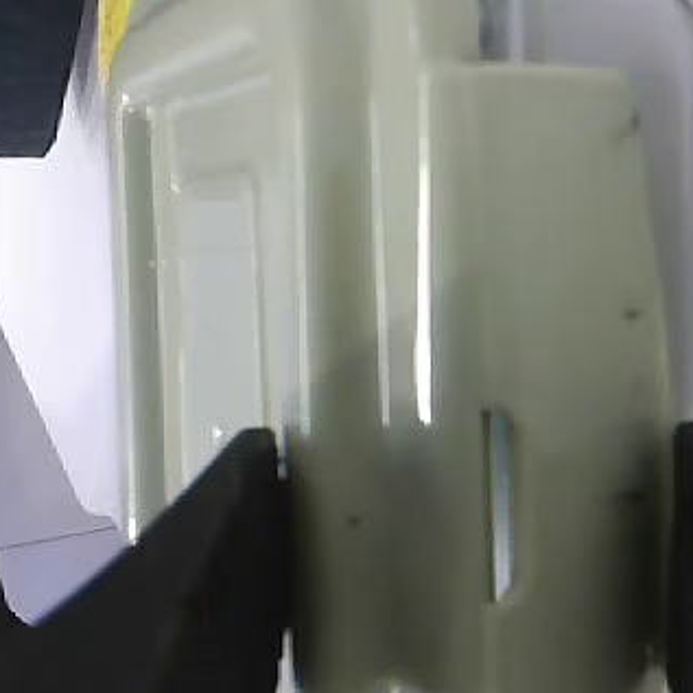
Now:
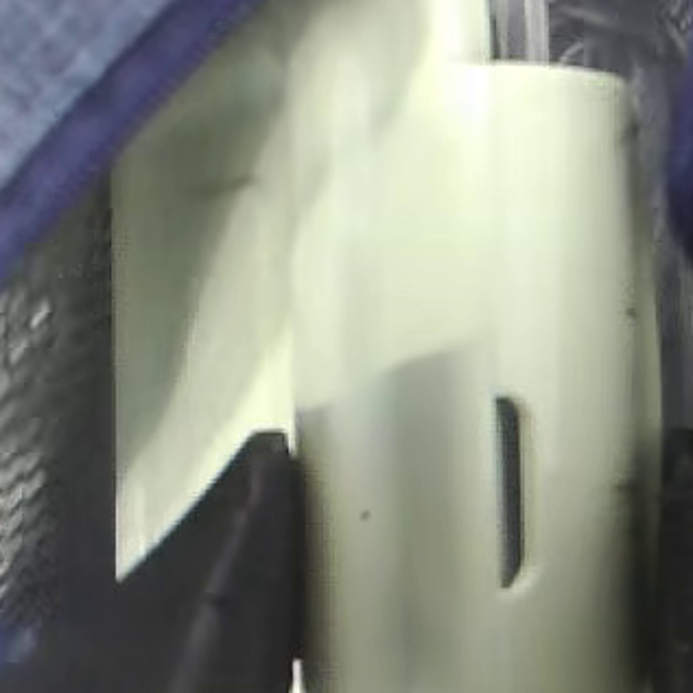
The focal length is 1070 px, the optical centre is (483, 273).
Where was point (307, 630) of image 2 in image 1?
on the gripper
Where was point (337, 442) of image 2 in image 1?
moved
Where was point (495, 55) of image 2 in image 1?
moved
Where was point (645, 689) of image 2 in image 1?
on the gripper
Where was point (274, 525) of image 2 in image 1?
on the gripper
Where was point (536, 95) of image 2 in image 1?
moved
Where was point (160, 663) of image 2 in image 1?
on the gripper
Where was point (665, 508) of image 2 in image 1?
on the gripper
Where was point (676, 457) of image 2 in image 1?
on the gripper
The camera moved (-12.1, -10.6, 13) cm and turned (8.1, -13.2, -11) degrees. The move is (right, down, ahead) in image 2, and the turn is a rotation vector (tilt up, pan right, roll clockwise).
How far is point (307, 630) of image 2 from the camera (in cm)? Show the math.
In image 1: it moves with the camera, so can't triangulate
Depth by eye ≈ 10.7 cm
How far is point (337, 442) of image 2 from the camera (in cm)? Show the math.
In image 1: it moved, so can't triangulate
Depth by eye ≈ 9.9 cm
